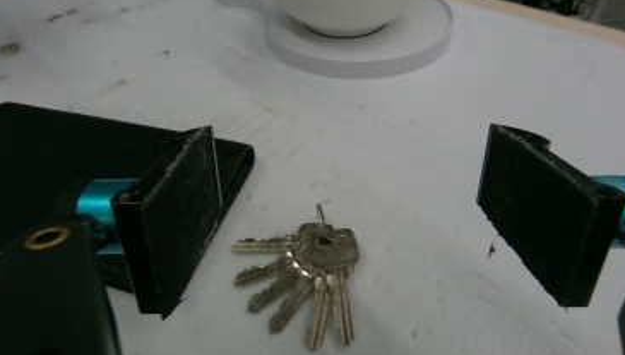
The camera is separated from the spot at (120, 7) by 15.8 inches.
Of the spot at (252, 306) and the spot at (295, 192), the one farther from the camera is the spot at (295, 192).
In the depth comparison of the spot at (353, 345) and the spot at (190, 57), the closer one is the spot at (353, 345).
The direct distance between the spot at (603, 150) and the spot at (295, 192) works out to 7.4 inches.
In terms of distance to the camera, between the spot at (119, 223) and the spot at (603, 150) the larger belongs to the spot at (603, 150).
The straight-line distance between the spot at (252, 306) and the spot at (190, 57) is 9.3 inches.
